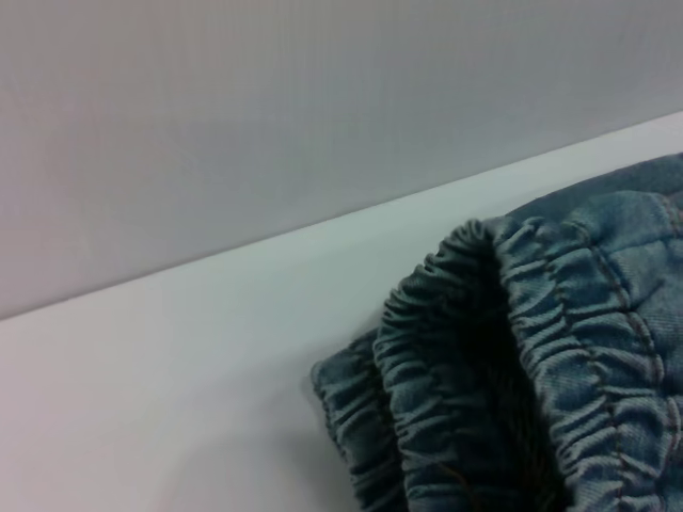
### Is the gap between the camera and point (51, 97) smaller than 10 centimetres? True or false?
False.

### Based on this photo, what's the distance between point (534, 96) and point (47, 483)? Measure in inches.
~10.3 inches.

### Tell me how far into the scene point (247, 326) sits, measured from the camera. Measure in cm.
~27.9 centimetres.

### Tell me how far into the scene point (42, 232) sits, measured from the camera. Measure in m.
~0.256 metres.

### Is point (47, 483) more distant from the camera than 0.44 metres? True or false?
False.

